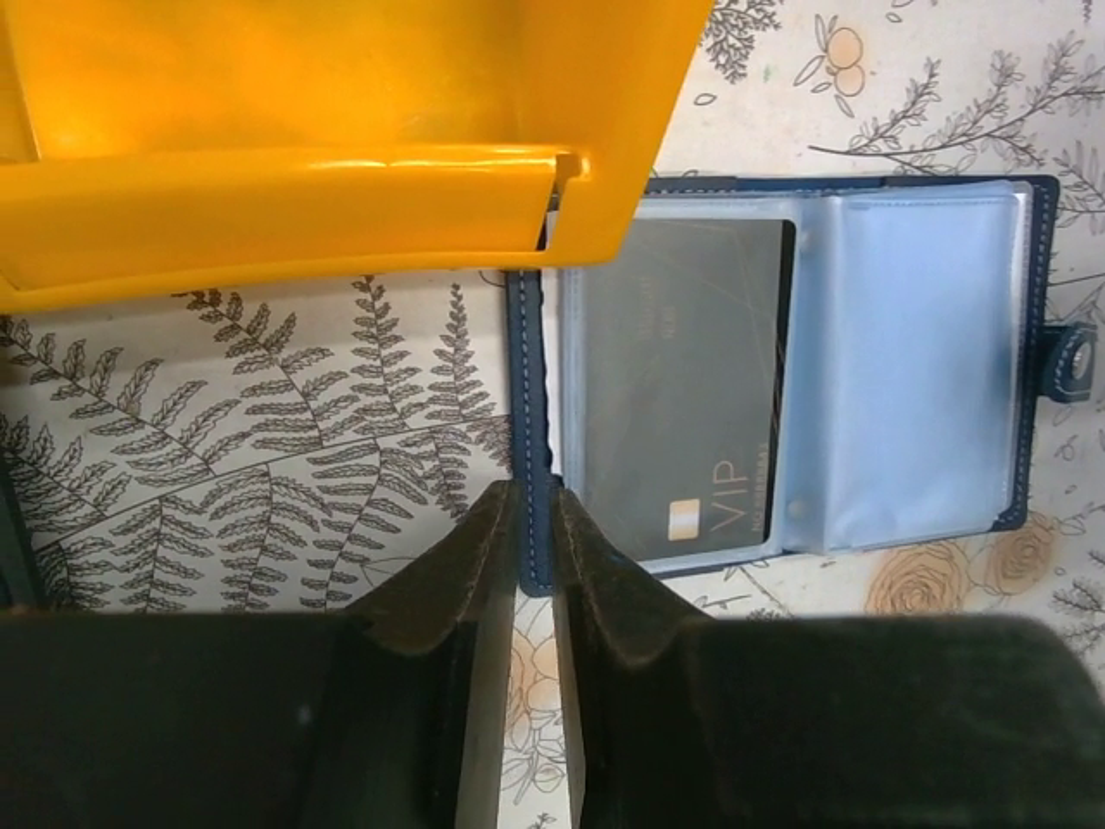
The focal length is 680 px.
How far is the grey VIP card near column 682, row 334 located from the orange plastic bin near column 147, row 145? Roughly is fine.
A straight line from the grey VIP card near column 682, row 334 to the orange plastic bin near column 147, row 145 would be 5 inches long.
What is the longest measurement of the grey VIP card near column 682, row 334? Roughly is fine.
Judging from the image, the grey VIP card near column 682, row 334 is about 3 inches long.
